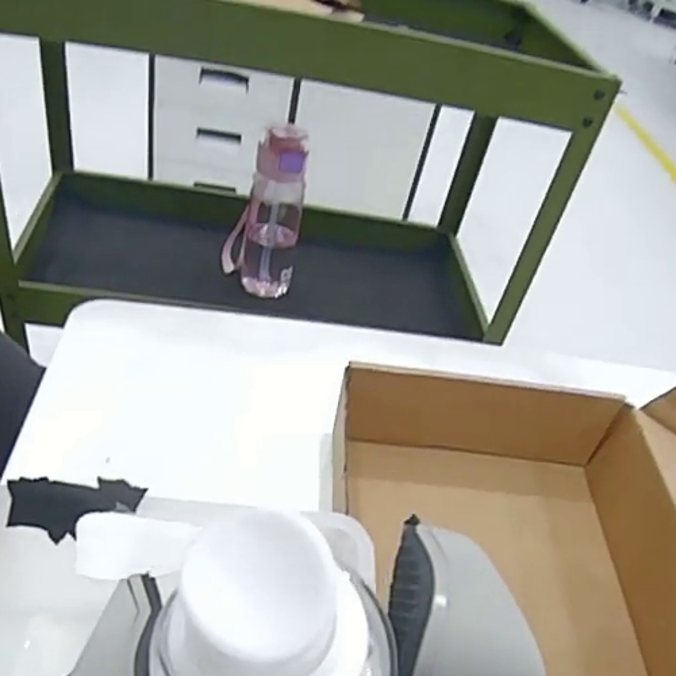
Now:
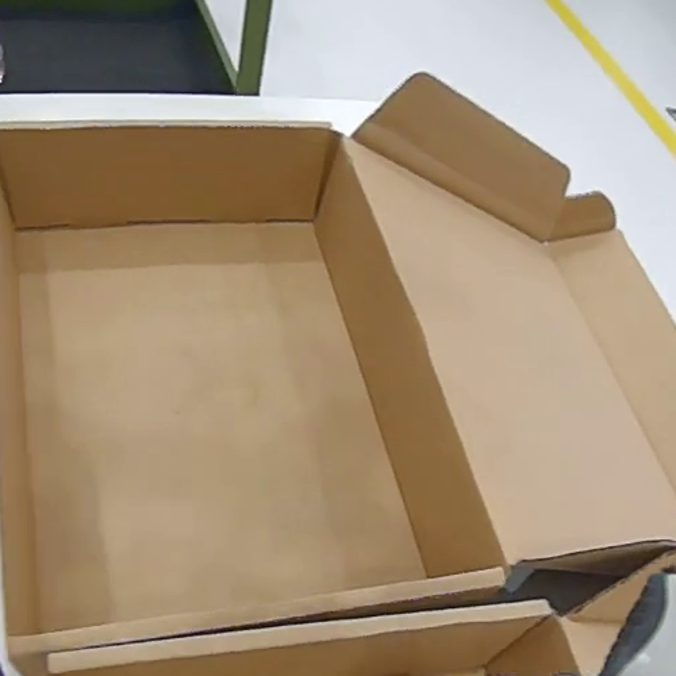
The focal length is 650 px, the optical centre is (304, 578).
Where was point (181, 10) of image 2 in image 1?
[437, 253]
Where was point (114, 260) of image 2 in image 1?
[417, 476]
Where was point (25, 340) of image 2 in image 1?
hidden
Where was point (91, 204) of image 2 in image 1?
[406, 429]
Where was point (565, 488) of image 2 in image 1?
out of view
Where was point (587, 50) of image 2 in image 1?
out of view
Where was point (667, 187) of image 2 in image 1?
out of view
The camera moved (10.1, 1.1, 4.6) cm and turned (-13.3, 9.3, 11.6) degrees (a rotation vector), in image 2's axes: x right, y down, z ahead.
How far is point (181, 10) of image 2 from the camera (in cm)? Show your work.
Same point in image 1: (437, 253)
Lens distortion: too large to triangulate
Depth ≈ 88.0 cm
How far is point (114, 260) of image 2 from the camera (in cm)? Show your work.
Same point in image 1: (417, 476)
Lens distortion: small
With the camera's turn undone = (417, 476) rotated by (13.3, -9.3, -11.6) degrees = (275, 304)
Shift in x = 275 - 114 = 161 px
Pixels from centre = 275 - 304 = -29 px
Depth = (focal length · move right - pixels from centre · move ahead) / shift = (650 · 10.1 - (-29) · 4.6) / 161 = (6565 - (-133.4)) / 161 = 6698.4 / 161 = 41.6 cm
